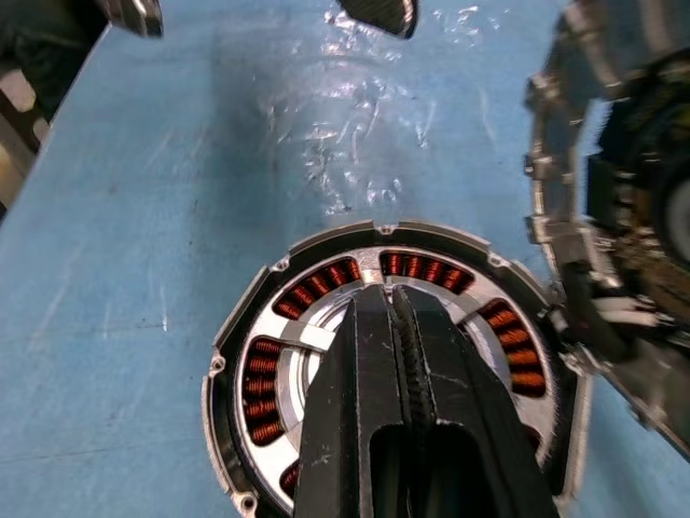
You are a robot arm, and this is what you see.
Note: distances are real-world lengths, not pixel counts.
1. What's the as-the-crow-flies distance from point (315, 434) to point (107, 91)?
approximately 28.6 cm
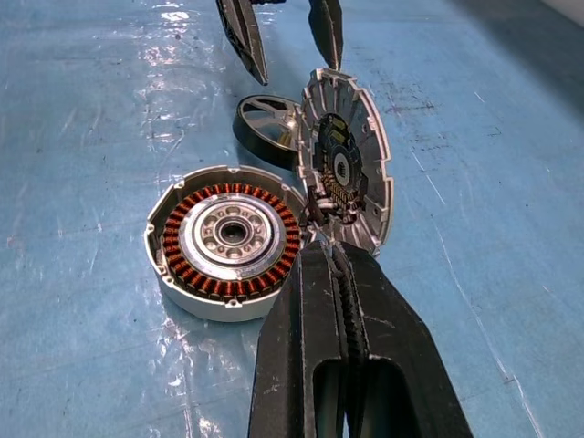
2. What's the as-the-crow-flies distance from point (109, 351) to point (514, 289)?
approximately 25.2 cm
